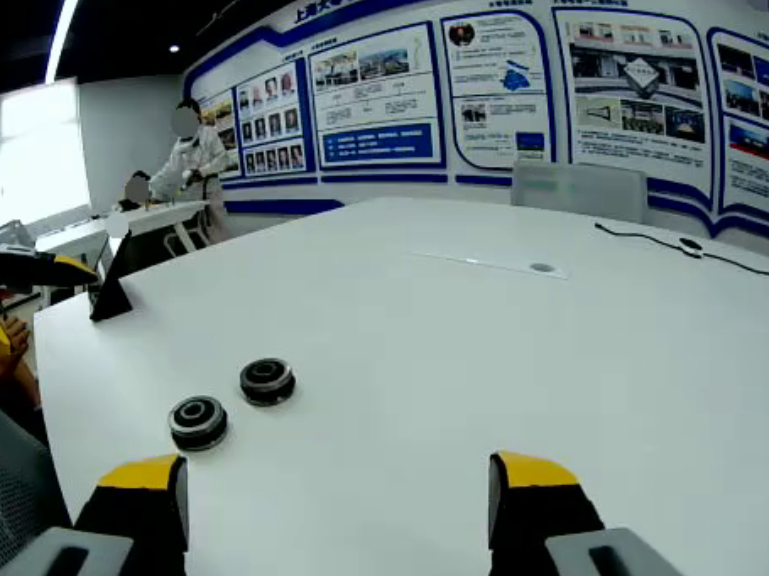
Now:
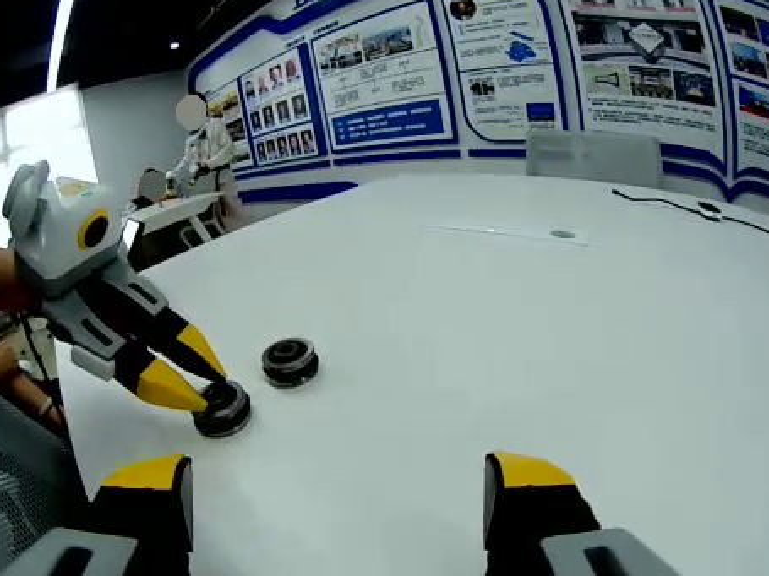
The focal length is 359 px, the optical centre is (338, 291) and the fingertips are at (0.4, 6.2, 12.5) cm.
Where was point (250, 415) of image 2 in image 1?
[227, 431]
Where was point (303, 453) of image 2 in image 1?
[279, 470]
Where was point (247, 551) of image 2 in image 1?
[228, 561]
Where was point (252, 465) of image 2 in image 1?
[230, 479]
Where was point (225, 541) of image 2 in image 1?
[206, 549]
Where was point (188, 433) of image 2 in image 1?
[165, 445]
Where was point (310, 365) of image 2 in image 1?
[287, 386]
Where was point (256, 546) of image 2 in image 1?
[236, 557]
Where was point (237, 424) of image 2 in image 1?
[214, 439]
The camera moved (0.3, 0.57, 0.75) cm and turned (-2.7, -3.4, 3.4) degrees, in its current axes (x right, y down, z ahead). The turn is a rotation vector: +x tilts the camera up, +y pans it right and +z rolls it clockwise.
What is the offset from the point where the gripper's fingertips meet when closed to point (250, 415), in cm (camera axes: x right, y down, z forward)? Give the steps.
Same point in image 1: (227, 431)
Lens distortion: too large to triangulate
Depth by eye ≈ 23.4 cm
Right of the camera ≈ -6.1 cm
Down from the camera ≈ 8.6 cm
From the fingertips = (right, down, depth) − fingertips = (-6.1, 8.6, 23.4) − (0.4, 6.2, 12.5) = (-6.5, 2.4, 10.9) cm
Would the fingertips close on that exact spot? no
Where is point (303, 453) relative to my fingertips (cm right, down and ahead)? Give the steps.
Same point in image 1: (279, 470)
Lens distortion: too large to triangulate
Depth by eye ≈ 19.8 cm
Right of the camera ≈ -2.1 cm
Down from the camera ≈ 9.7 cm
From the fingertips = (right, down, depth) − fingertips = (-2.1, 9.7, 19.8) − (0.4, 6.2, 12.5) = (-2.5, 3.5, 7.3) cm
Would the fingertips close on that exact spot? no
